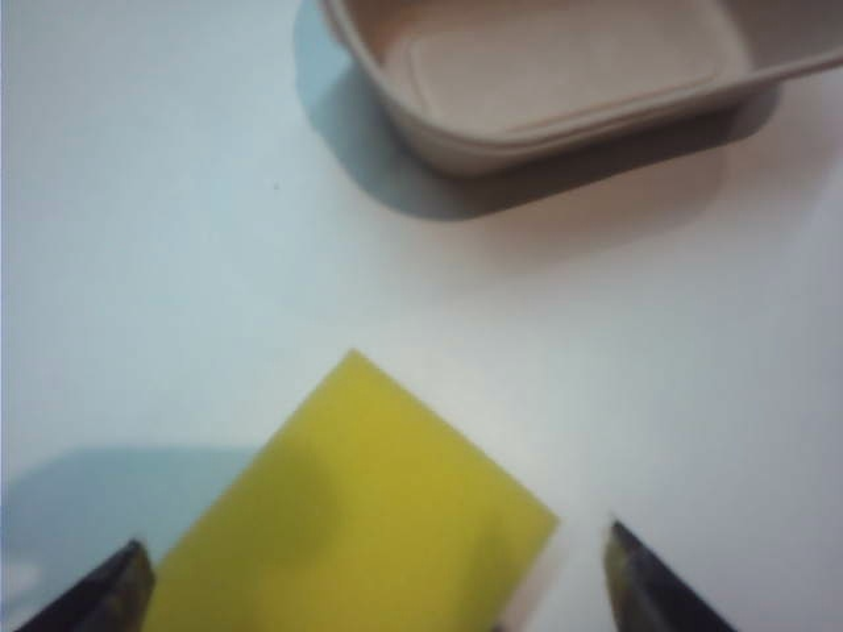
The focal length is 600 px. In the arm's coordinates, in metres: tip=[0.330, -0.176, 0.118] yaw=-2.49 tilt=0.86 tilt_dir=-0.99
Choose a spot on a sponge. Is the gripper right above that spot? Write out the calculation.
Sponge: at (357, 515)
Spot straight below the gripper: (375, 549)
Gap right in the image ≈ -0.005 m
Gap up in the image ≈ 0.007 m
Image right, in the arm's axes = (cos(yaw), sin(yaw)) = (cos(-2.49), sin(-2.49)) = (-0.795, -0.606)
Image up, in the arm's axes = (-sin(yaw), cos(yaw)) = (0.606, -0.795)
Move = gap right · image right + gap up · image up = -0.005 · (-0.795, -0.606) + 0.007 · (0.606, -0.795) = (0.008, -0.003) m
Target = tip + move = (0.330, -0.176) + (0.008, -0.003) = (0.338, -0.179) m
Distance to move = √(0.008² + (-0.003)²) = 0.009 m
Lined up (within 0.02 m)? 0.009 < 0.02, so yes
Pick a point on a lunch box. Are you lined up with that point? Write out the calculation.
Lunch box: at (461, 150)
Spot straight below the gripper: (375, 549)
Gap right in the image ≈ 0.018 m
Gap up in the image ≈ 0.108 m
Image right, in the arm's axes = (cos(yaw), sin(yaw)) = (cos(-2.49), sin(-2.49)) = (-0.795, -0.606)
Image up, in the arm's axes = (-sin(yaw), cos(yaw)) = (0.606, -0.795)
Move = gap right · image right + gap up · image up = 0.018 · (-0.795, -0.606) + 0.108 · (0.606, -0.795) = (0.051, -0.097) m
Target = tip + move = (0.330, -0.176) + (0.051, -0.097) = (0.381, -0.273) m
Distance to move = √(0.051² + (-0.097)²) = 0.110 m
Lined up (within 0.02 m)? 0.110 ≥ 0.02, so no
